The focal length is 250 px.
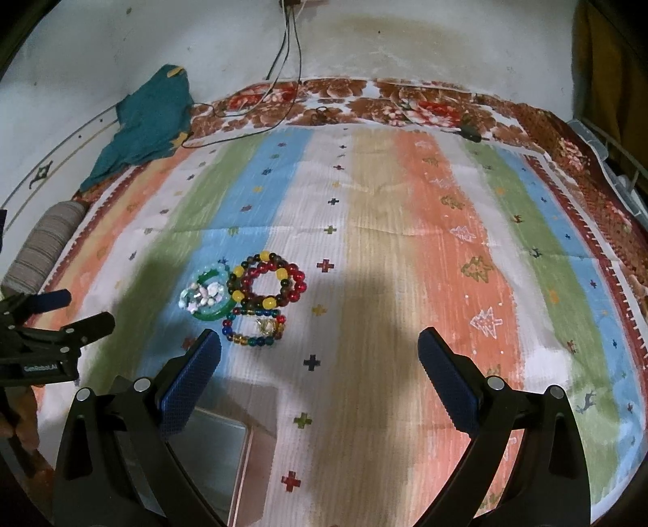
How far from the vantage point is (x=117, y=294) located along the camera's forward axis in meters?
0.282

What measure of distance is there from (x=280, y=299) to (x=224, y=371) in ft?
0.313

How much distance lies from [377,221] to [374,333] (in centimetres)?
15.8

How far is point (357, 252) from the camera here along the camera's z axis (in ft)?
0.973

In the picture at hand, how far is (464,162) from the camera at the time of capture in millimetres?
438

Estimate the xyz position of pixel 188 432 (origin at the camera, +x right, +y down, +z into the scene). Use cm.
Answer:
(-9.1, 11.3, 12.2)

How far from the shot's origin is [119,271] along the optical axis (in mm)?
312

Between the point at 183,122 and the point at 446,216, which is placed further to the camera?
the point at 183,122

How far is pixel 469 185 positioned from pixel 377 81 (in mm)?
569

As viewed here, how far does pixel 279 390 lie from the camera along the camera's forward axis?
0.204m

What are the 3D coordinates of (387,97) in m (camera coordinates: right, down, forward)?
(0.204, -0.530, 0.643)

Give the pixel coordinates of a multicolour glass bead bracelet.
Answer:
[254,328]

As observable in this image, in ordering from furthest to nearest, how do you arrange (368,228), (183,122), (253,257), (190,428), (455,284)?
(183,122), (368,228), (253,257), (455,284), (190,428)

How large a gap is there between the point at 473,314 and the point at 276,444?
23.5cm

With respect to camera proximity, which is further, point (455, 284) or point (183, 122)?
point (183, 122)

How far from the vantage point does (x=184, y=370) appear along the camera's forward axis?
73 mm

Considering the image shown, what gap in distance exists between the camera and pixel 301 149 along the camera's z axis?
0.498 meters

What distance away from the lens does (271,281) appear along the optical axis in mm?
286
